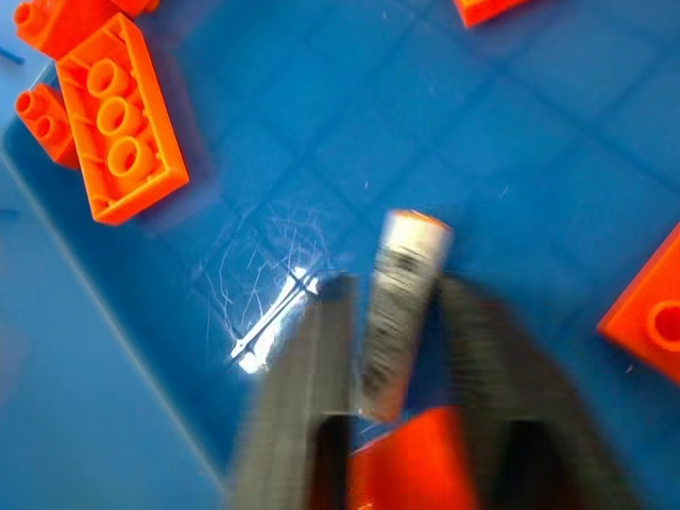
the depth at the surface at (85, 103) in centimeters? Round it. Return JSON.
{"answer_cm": 15}
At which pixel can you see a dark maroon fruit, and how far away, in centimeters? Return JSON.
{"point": null, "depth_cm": null}
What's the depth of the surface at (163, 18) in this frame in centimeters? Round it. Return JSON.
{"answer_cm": 16}
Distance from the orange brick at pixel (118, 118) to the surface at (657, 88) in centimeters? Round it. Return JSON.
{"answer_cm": 16}
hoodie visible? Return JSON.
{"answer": false}
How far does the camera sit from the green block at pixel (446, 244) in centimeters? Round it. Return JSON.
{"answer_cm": null}
